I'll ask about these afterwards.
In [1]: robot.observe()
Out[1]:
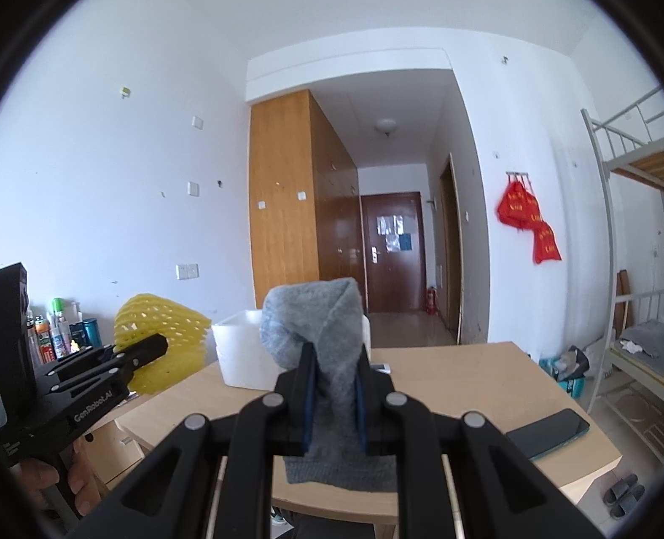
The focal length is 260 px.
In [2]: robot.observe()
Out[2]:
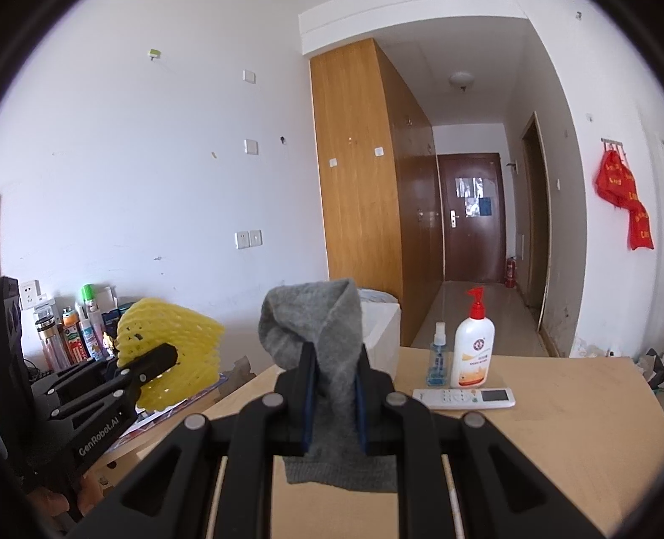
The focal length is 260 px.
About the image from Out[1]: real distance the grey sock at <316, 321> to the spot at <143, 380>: 157 millimetres
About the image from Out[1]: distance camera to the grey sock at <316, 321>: 109 millimetres
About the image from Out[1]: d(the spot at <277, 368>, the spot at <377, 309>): 4001 millimetres
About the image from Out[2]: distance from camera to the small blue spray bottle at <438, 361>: 428 millimetres
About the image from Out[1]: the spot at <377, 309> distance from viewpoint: 4393 millimetres
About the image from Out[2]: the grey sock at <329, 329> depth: 100 millimetres
